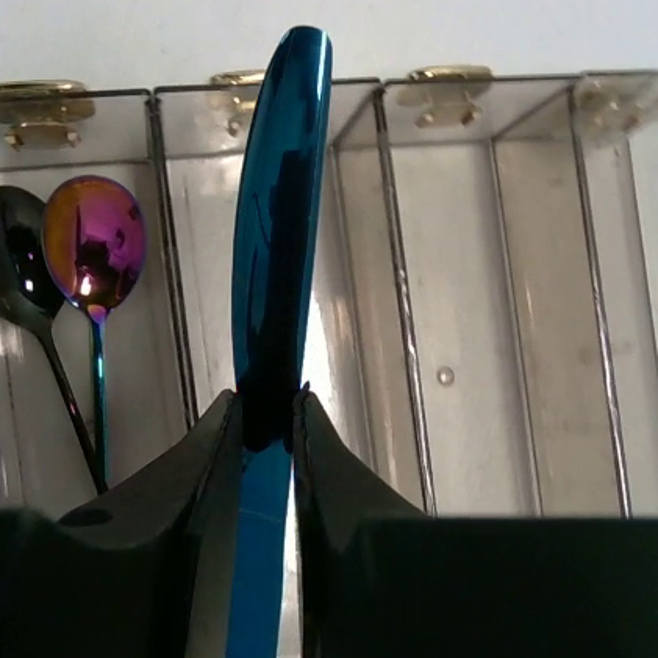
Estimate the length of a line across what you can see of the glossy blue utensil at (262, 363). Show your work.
Real size ≈ 1.4 cm
Opposite edges: (234, 361), (301, 368)
Size in the image = √((301 − 234)² + (368 − 361)²) = 67 px
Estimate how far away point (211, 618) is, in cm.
8.7
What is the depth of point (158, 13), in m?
0.266
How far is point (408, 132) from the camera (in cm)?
26.7
